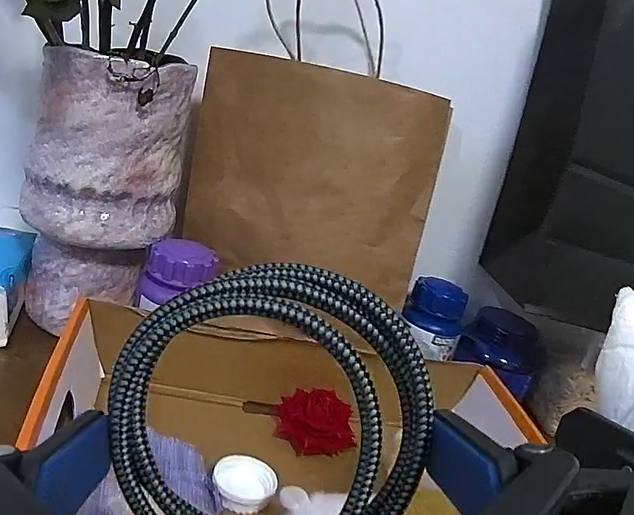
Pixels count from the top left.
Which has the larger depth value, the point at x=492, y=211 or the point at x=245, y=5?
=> The point at x=492, y=211.
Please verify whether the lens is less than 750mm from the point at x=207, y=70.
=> Yes.
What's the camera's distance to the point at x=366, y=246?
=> 472mm.
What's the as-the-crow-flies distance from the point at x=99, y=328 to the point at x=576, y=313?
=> 382mm.
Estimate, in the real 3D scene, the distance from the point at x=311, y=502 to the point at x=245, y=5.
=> 401mm.
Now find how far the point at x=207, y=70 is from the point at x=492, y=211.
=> 298mm.
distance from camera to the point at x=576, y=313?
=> 457mm.
